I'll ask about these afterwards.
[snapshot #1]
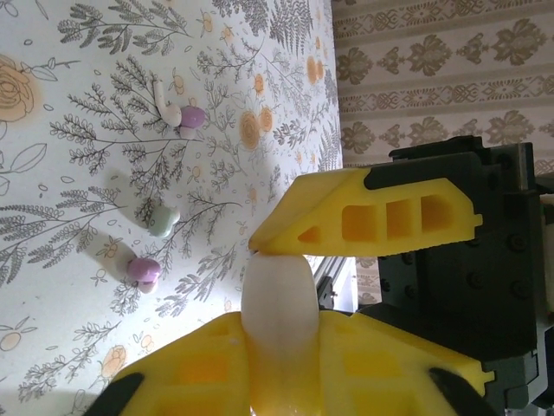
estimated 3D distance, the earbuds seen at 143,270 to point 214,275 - 3.7 inches.
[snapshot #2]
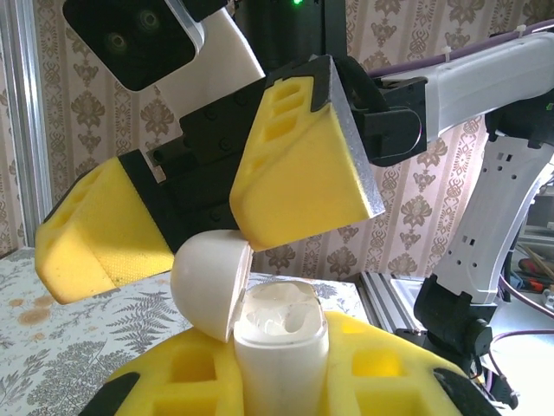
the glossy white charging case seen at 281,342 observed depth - 2.5 inches.
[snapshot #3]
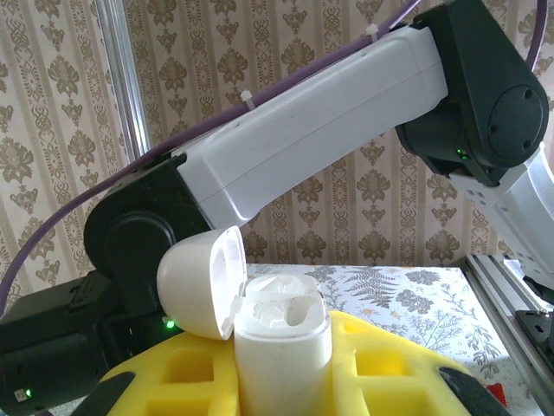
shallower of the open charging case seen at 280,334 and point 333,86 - The open charging case seen at 280,334.
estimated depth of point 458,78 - 8.5 inches.
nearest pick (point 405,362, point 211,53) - Point 405,362.
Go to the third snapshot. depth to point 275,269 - 28.8 inches.
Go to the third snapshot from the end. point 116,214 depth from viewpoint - 8.2 inches.
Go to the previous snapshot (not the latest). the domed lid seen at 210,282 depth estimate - 2.8 inches.
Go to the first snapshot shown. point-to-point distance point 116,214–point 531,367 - 8.4 inches.
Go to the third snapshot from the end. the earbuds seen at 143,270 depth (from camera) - 8.4 inches.
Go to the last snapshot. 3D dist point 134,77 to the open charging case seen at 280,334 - 33.0 inches.
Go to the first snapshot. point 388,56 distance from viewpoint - 24.7 inches.
